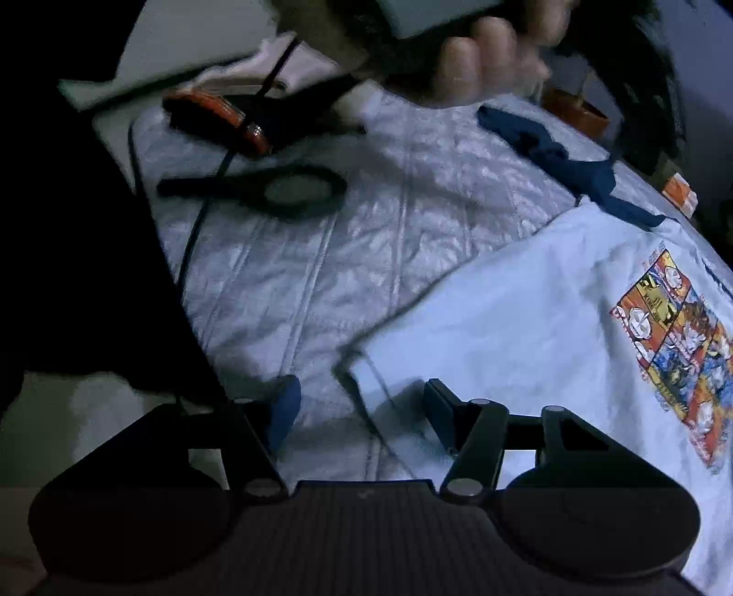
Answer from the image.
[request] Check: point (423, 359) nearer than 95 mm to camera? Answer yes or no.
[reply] no
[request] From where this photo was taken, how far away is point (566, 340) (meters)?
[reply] The camera is separated from point (566, 340) by 0.174 m.
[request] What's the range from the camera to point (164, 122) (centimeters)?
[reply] Point (164, 122) lies at roughly 33.7 cm from the camera.
